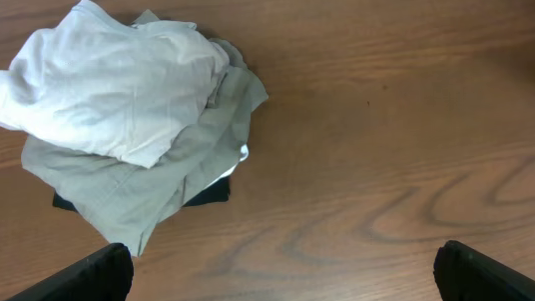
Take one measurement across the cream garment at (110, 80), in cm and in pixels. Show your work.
Actual size ≈ 21.6 cm
Edge pixels: (15, 57), (205, 104)
Size in pixels = sqrt((205 - 15)^2 + (104 - 57)^2) = 196 px
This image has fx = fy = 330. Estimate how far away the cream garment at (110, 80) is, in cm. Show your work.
Depth = focal length * actual size / size in pixels = 330 * 21.6 / 196 = 36.4 cm
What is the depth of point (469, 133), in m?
0.499
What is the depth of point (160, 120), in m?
0.333
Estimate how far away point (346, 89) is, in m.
0.519
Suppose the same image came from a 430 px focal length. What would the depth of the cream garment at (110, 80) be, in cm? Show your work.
Depth = focal length * actual size / size in pixels = 430 * 21.6 / 196 = 47.4 cm
